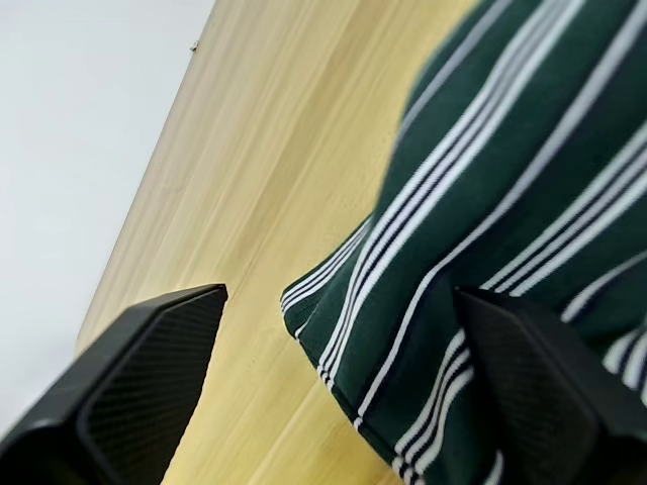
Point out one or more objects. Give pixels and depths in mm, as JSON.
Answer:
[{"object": "shirt", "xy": [504, 202], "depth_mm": 88}]

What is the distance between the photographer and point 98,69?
1.546 ft

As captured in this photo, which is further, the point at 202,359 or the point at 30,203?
the point at 30,203

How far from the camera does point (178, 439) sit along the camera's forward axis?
2.84 inches

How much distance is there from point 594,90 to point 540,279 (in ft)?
0.160

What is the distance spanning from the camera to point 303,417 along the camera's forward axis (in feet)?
0.420

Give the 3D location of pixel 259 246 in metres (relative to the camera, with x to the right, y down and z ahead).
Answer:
(-0.043, -0.009, 0.189)

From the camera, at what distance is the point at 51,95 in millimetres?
457

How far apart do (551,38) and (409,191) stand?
2.10 inches

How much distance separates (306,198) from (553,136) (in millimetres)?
110

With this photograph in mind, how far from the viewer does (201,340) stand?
0.084 metres

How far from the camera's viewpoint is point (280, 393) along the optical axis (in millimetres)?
143

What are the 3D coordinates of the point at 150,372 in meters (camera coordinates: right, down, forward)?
(-0.035, 0.022, 0.060)

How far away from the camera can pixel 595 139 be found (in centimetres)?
7.7

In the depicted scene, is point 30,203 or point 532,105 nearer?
point 532,105

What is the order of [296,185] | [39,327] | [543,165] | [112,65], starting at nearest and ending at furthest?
[543,165] < [296,185] < [112,65] < [39,327]

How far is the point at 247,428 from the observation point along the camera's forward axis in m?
0.153

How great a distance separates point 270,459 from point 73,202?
61.8 cm
